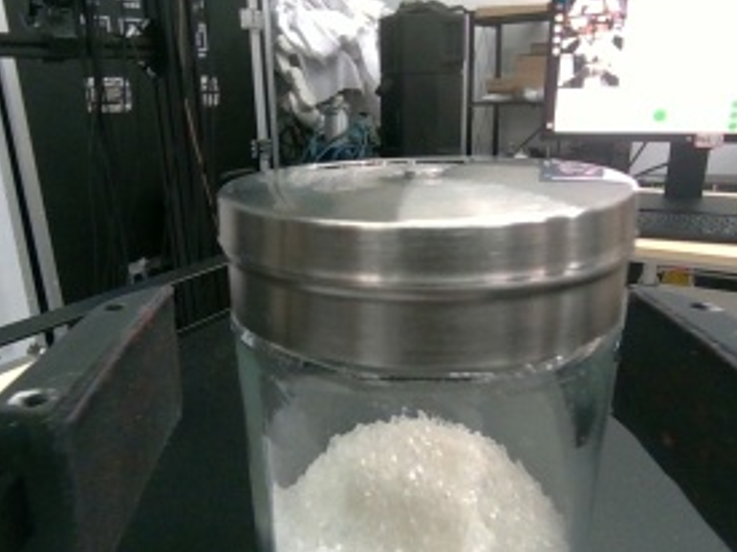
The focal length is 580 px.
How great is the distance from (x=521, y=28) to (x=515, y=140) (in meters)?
0.550

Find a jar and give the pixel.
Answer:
(427,258)

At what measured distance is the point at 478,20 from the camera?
2.733m

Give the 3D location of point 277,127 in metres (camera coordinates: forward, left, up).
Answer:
(2.501, 0.394, 0.639)

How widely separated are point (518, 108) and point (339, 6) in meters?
1.066

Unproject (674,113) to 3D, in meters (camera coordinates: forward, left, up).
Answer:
(1.205, -0.618, 0.328)

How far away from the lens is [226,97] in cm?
222.5

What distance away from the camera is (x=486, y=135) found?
319.6 cm

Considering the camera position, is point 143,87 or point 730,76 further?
point 143,87

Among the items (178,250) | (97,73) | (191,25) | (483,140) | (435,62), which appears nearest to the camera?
(97,73)

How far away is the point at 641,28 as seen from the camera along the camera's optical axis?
1.207 meters

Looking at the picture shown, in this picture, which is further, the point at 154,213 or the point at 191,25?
the point at 154,213

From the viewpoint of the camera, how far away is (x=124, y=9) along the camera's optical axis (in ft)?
6.332

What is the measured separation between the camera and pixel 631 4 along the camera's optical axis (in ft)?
3.966

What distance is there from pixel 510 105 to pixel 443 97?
0.875m

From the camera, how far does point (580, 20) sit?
1267mm

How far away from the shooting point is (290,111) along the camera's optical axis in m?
2.531

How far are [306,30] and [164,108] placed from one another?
1497mm
